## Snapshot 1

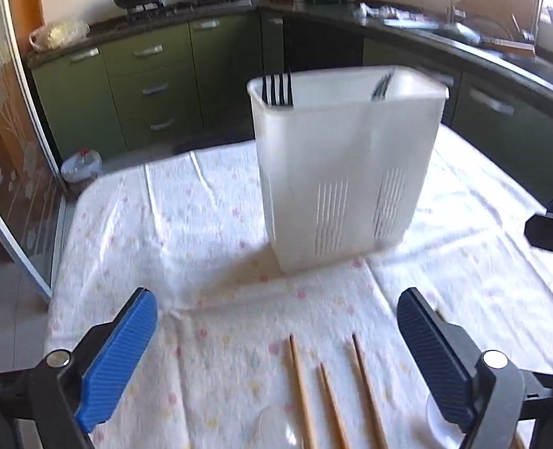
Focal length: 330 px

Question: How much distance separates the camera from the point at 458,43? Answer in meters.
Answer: 0.706 metres.

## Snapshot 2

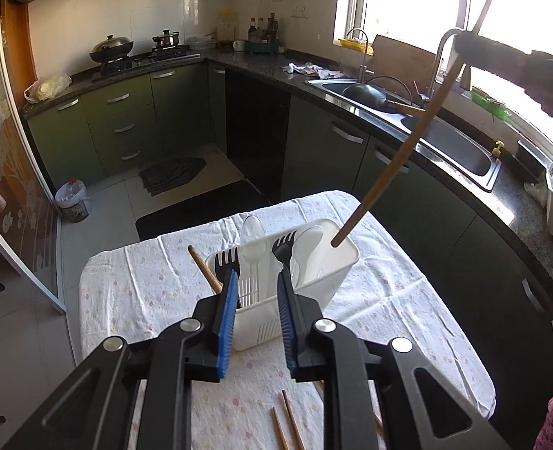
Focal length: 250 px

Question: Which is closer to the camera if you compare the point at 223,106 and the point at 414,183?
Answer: The point at 414,183.

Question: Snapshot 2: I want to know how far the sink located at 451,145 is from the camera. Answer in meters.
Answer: 0.829 metres.

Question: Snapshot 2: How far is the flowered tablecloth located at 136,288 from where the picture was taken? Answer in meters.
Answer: 0.355 metres.

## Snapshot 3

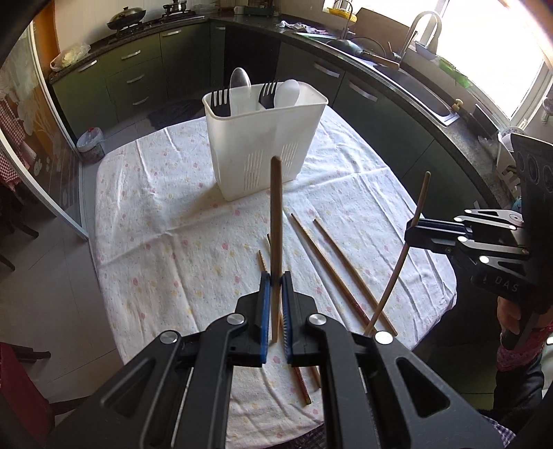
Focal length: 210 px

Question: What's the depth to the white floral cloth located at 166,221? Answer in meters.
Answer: 0.296 metres.

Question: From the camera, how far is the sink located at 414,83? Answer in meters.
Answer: 0.699 metres.

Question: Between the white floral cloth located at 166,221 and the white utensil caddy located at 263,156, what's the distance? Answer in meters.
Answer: 0.175 metres.

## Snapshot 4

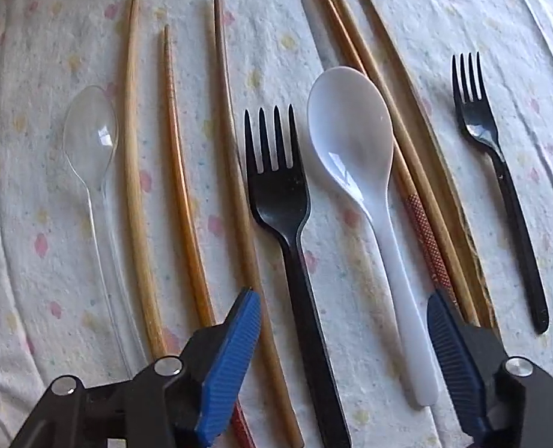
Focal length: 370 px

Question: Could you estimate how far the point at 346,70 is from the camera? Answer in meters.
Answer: 0.154 metres.

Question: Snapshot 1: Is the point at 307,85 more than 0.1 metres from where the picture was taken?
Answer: Yes.

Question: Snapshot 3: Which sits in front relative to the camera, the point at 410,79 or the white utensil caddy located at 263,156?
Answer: The white utensil caddy located at 263,156.

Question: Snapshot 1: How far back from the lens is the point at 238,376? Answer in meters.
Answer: 0.225 metres.

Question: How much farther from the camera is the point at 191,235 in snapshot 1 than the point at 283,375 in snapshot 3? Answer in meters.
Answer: 0.112 metres.

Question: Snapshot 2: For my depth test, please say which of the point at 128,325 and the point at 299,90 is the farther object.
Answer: The point at 299,90.

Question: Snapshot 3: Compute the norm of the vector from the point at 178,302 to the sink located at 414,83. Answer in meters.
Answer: 1.241 metres.

